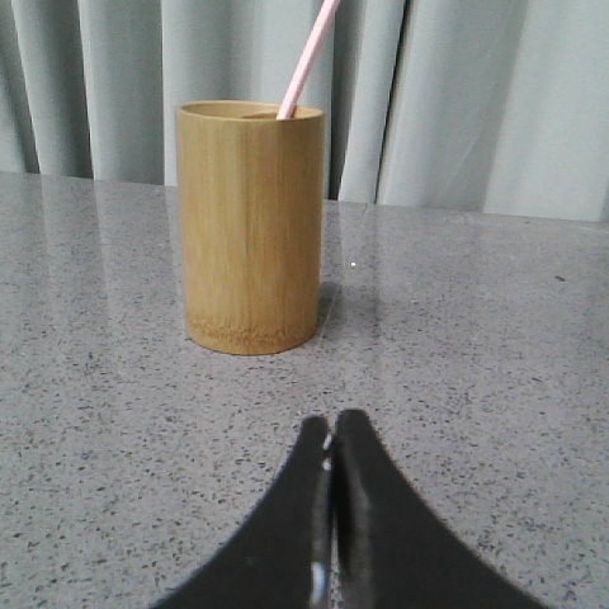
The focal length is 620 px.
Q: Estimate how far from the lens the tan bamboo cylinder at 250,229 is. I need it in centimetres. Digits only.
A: 31.8
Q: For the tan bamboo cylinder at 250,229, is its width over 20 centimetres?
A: no
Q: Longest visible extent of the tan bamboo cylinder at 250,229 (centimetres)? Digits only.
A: 14.8
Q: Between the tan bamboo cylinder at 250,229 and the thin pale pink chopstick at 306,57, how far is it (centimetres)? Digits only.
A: 11.4
